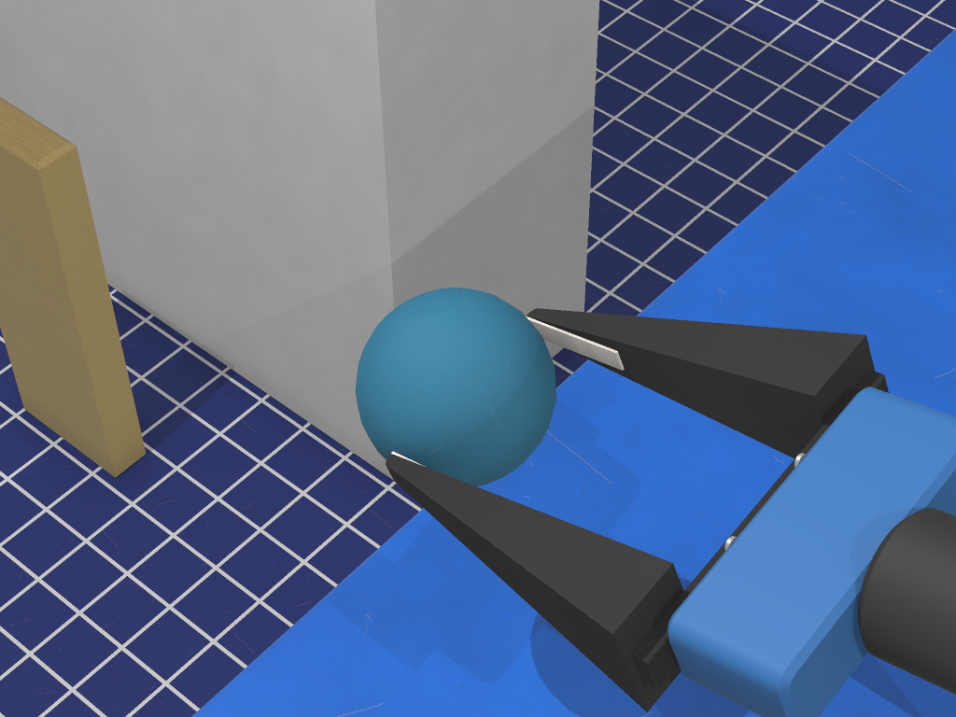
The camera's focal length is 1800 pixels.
proximity winner the ball located at (456, 385) vs the spot at (345, 545): ball located at (456, 385)
range to the spot at (717, 394) (millimeters): 556
distance the ball located at (456, 385) to the spot at (669, 615) (millimeters): 111
depth of the spot at (558, 372) (millimeters): 1763
